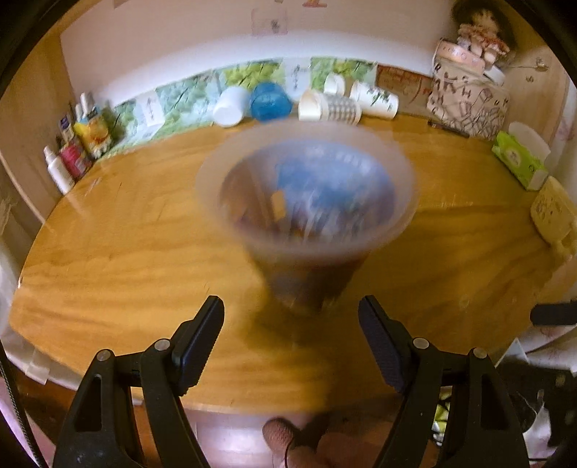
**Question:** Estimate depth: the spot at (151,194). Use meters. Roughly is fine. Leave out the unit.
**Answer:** 0.26

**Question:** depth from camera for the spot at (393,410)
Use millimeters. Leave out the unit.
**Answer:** 105

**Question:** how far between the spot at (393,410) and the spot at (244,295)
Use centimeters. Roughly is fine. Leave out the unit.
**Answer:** 15

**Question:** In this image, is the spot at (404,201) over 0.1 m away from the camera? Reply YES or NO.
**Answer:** NO.

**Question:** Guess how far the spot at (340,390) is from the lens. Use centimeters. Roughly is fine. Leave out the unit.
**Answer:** 12

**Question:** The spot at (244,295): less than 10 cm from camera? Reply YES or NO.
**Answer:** NO.

